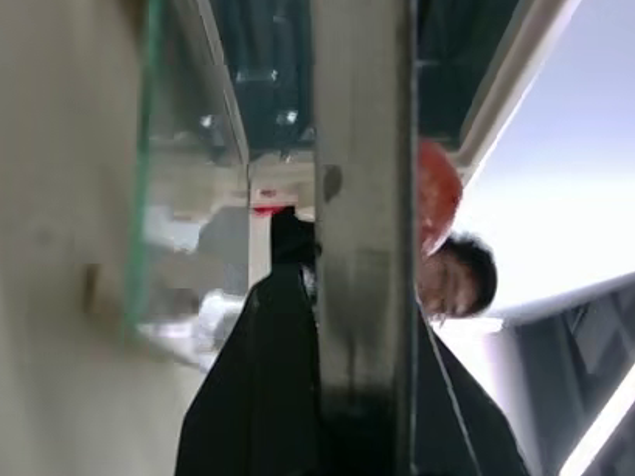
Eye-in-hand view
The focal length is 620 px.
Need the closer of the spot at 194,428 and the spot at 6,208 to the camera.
The spot at 194,428
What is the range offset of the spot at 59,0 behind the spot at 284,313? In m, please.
0.099 m
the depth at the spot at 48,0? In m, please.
0.169 m
